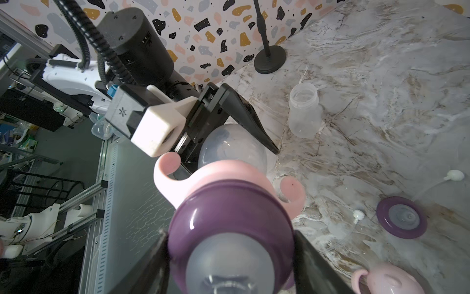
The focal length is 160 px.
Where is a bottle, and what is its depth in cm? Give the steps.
Location: (304, 120)
Endpoints: (303, 138), (306, 82)
Size in the image = √((306 − 303)² + (138 − 82)²) = 56 px
Actual size ≈ 13.7 cm
Distance = focal length × actual size ÷ size in the image = 160 × 13.7 ÷ 56 = 39.1 cm
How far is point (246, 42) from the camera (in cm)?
65.1
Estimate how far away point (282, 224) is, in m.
0.081
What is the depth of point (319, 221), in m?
0.362
